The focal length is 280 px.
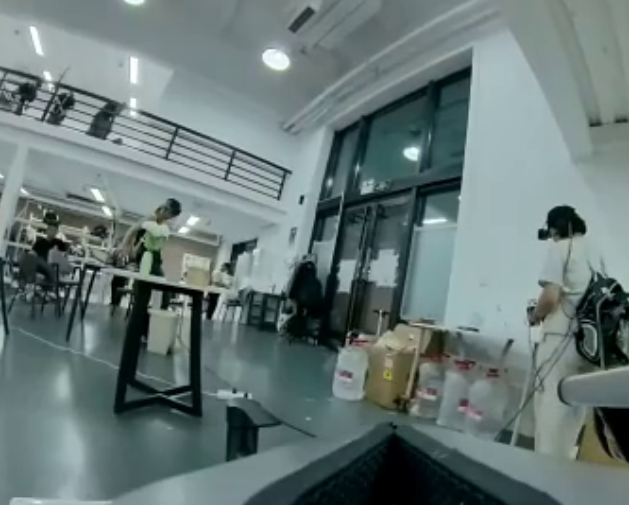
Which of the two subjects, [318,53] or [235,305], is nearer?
[318,53]

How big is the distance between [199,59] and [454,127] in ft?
16.762

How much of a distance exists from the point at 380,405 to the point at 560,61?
9.457 ft

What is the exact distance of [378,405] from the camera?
210.4 centimetres

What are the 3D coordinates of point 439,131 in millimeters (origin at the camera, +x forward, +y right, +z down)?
(3813, 1756, -1859)

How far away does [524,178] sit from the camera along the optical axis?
2162 millimetres

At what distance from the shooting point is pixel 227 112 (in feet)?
19.952

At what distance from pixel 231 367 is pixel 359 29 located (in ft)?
17.627

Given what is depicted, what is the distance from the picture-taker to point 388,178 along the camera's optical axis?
4.444 meters

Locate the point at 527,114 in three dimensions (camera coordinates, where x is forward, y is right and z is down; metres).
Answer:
(2.251, 2.071, -1.516)

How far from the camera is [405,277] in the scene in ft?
11.579

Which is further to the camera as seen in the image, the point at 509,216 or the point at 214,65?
the point at 214,65

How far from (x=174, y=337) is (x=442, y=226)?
3.276 metres

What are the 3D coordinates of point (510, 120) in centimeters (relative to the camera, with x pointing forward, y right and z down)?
(240.8, 196.5, -148.5)

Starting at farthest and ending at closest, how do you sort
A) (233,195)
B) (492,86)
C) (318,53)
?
(233,195) → (318,53) → (492,86)

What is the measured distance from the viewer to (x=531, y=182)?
2.092 m

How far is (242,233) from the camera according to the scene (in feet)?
25.034

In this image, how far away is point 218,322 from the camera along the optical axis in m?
5.523

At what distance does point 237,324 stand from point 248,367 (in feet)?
10.211

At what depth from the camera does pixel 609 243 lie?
4.649 feet

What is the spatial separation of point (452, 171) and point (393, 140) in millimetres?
1691

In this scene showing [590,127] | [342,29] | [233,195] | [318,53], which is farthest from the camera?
[233,195]

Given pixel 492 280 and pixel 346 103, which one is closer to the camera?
pixel 492 280
